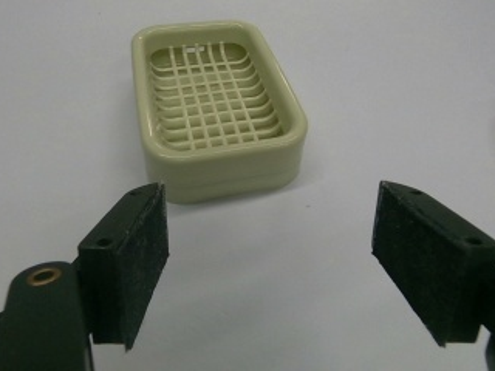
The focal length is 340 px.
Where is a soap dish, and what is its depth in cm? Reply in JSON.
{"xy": [218, 108], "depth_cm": 20.3}
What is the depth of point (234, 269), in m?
0.16
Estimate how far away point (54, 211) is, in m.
0.17
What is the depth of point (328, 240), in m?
0.17
